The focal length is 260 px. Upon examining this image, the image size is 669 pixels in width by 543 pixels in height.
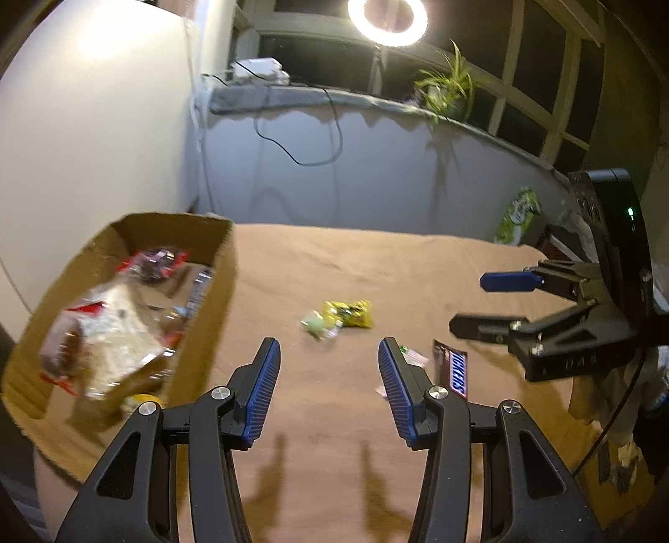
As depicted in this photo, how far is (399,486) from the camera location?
0.14 metres

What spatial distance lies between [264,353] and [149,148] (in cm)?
48.5

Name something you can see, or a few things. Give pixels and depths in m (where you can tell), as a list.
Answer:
- white wall [84,125]
- potted plant [447,87]: 0.553 m
- ring light [386,20]
- green bag [518,215]: 0.767 m
- cardboard box [221,267]: 0.205 m
- yellow packet [349,313]: 0.248 m

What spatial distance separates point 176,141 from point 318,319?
0.54 meters

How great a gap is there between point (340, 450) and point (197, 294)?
0.17 meters

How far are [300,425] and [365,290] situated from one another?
16.5 centimetres

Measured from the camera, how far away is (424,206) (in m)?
0.81

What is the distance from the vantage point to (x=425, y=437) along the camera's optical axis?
6.2 cm

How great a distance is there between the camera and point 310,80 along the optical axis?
35.75 inches

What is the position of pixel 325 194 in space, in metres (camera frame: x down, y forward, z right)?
(-0.249, 0.754, -0.015)

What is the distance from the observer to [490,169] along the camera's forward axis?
72.2 centimetres

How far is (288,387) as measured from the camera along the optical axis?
189 millimetres

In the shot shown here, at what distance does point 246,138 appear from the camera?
1.975ft

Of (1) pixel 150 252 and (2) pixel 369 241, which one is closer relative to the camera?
(1) pixel 150 252

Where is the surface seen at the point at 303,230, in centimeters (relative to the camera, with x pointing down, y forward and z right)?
(-6.4, 35.5, -3.7)

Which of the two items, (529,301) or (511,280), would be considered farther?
(529,301)

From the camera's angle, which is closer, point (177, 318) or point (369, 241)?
point (177, 318)

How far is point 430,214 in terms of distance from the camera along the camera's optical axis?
2.741 ft
